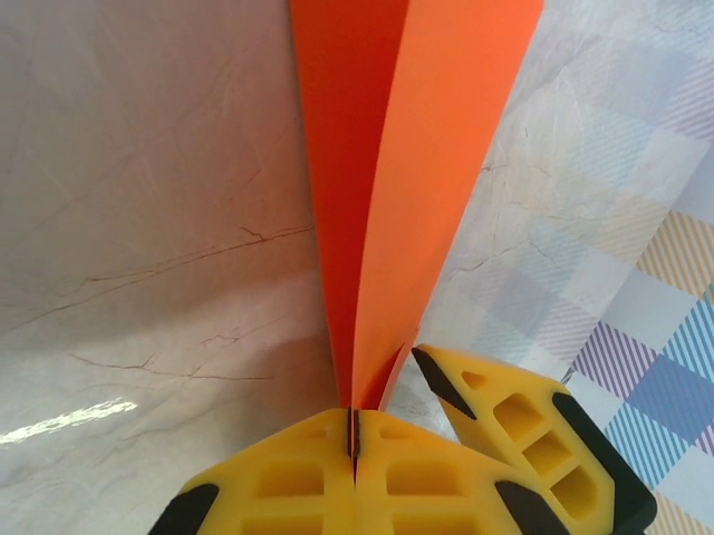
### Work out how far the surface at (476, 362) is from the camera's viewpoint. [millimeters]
The surface at (476, 362) sits about 126 millimetres away.

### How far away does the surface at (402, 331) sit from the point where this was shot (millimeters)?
It's about 138 millimetres away.

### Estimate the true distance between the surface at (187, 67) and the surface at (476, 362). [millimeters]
Around 103 millimetres, point to point.

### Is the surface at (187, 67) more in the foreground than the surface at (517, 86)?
yes

